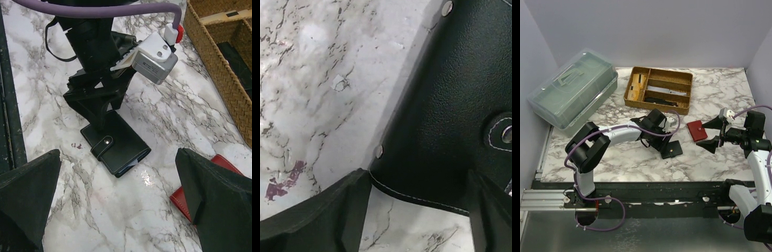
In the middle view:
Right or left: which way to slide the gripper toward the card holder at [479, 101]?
Right

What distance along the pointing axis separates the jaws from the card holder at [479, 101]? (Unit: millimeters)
About 20 millimeters

